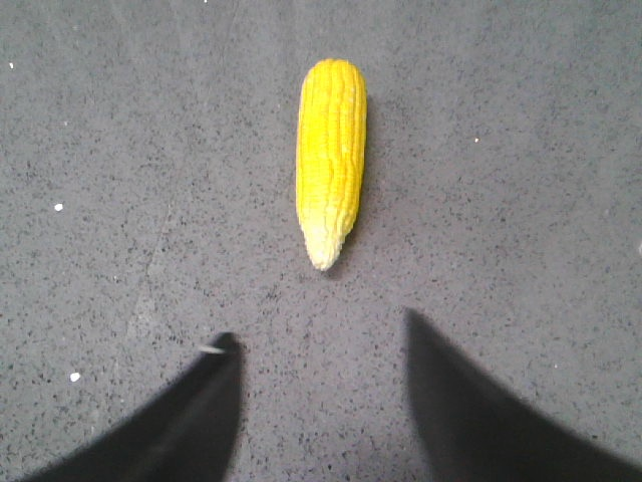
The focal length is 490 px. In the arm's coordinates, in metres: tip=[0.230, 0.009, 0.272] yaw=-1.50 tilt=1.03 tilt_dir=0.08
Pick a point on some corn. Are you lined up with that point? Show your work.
Corn: pixel (331, 143)
Where the gripper would land, going straight down: below the picture
Offset right in the picture ≈ 0.004 m
Offset up in the picture ≈ 0.205 m
Picture right, in the arm's axes = (cos(yaw), sin(yaw)) = (cos(-1.50), sin(-1.50)) = (0.071, -0.997)
Picture up, in the arm's axes = (-sin(yaw), cos(yaw)) = (0.997, 0.071)
Move = offset right * picture right + offset up * picture up = 0.004 * (0.071, -0.997) + 0.205 * (0.997, 0.071) = (0.205, 0.011) m
Target = tip + move = (0.230, 0.009) + (0.205, 0.011) = (0.435, 0.020) m
Length of the move = sqrt(0.205^2 + 0.011^2) = 0.205 m
Lined up (within 0.02 m)? 0.205 >= 0.02, so no
